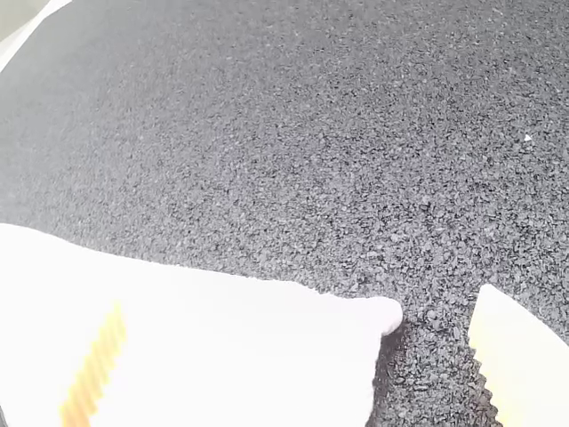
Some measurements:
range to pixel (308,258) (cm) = 16.8
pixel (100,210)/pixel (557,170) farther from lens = pixel (100,210)
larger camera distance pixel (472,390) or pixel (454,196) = pixel (454,196)
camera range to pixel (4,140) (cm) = 39.9
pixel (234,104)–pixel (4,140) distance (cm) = 30.2
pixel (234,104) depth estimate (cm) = 23.9
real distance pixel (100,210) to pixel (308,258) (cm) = 13.1
